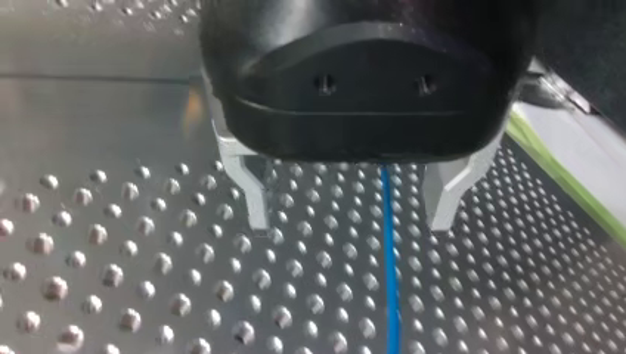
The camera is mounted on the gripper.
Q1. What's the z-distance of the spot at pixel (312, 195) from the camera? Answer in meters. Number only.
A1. 0.265

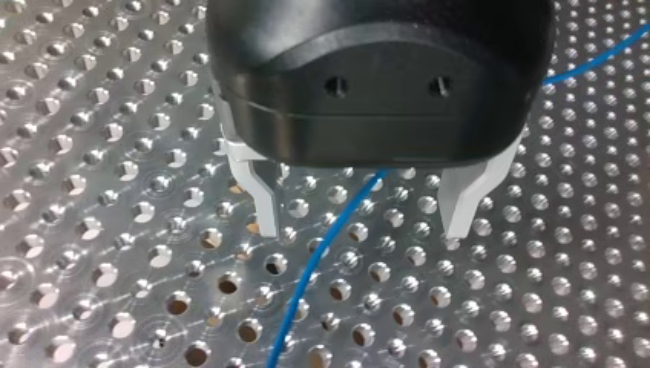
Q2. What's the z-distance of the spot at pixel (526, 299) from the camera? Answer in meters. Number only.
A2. 0.211

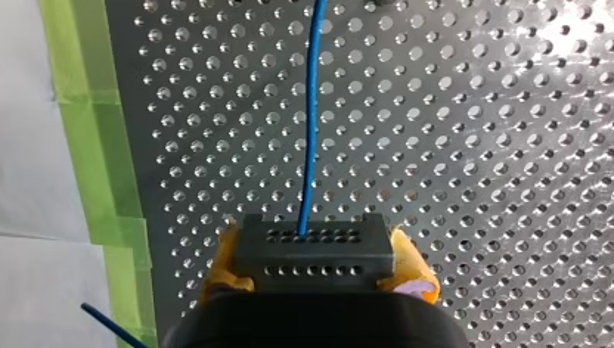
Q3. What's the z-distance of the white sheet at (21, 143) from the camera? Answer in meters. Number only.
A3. 0.355

